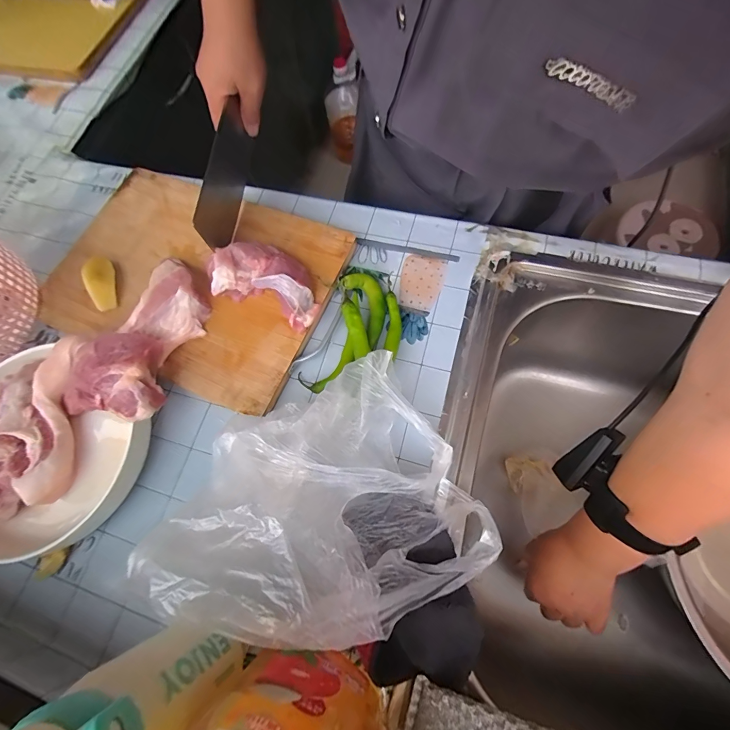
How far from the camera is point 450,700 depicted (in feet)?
0.85

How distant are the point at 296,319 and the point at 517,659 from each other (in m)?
0.51

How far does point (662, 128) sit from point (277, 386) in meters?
0.33

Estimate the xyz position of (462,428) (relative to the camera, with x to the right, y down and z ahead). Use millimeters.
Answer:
(93, 60, 345)

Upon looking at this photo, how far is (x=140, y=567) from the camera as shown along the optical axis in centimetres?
25.8

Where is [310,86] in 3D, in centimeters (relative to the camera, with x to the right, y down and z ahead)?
(-19.1, -97.7, 126.8)

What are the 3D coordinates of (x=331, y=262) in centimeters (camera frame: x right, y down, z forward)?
(-3.7, -11.6, 40.6)

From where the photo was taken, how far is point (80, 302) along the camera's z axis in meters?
0.42

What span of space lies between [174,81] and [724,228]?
1327 mm

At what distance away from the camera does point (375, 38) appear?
266 millimetres

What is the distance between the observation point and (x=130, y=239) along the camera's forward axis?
447 millimetres

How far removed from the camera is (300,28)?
1.14 meters

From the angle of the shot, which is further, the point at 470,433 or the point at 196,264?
the point at 196,264

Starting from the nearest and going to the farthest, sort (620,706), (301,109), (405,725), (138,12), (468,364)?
1. (405,725)
2. (468,364)
3. (620,706)
4. (138,12)
5. (301,109)

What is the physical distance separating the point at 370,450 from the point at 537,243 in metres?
0.30

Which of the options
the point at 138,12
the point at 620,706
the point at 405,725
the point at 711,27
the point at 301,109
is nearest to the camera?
the point at 711,27

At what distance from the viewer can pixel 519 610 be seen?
0.50 metres

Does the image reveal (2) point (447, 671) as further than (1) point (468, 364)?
No

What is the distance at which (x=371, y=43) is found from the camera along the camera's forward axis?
0.27m

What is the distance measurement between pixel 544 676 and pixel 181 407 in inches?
21.52

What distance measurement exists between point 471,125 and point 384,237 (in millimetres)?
204

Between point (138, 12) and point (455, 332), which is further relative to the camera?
point (138, 12)

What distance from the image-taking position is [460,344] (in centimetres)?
38.2
